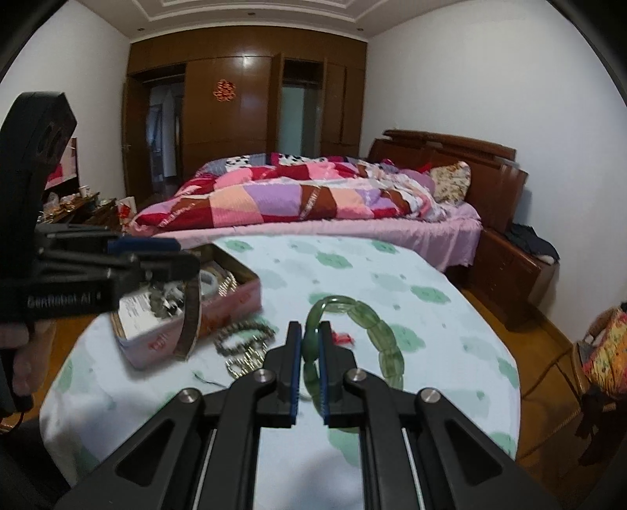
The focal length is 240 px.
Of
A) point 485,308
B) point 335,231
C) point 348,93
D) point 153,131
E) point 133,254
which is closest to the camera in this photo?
point 133,254

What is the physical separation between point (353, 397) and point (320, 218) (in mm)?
1046

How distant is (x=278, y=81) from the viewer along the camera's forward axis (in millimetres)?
2423

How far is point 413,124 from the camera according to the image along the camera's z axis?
2.172 m

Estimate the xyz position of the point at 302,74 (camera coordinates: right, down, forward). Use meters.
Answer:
(-0.059, -3.097, 2.934)

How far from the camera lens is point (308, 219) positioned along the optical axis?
1.061 m

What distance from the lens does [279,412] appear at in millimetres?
66

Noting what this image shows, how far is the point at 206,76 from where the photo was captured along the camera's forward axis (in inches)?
89.14

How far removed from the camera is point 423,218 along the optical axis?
4.059 ft

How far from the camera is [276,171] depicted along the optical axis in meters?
1.256

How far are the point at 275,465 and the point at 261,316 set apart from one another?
0.650 ft

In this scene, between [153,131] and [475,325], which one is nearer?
[475,325]

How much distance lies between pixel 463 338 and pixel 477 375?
0.065 meters

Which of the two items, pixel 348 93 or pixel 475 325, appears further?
pixel 348 93

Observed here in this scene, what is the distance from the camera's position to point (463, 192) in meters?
1.400

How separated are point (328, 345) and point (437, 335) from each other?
0.253 m

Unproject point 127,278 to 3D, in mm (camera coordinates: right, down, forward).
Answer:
(-87, 5, 93)

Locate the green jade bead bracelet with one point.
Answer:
(376,337)
